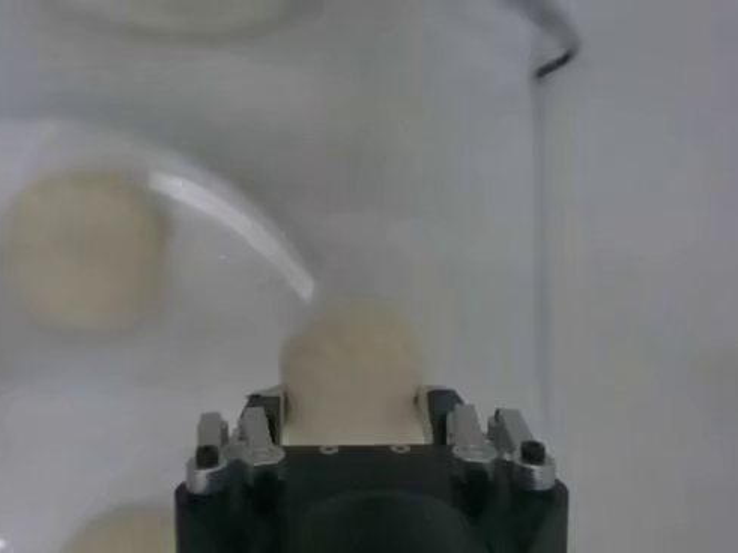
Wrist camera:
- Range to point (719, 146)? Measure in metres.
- 0.544 m
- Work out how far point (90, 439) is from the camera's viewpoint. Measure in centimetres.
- 25.1 cm
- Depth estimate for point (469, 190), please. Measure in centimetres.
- 39.1 cm
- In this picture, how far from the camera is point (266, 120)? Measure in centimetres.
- 31.9 cm
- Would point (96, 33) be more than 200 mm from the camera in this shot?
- Yes
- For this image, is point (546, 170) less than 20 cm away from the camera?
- No
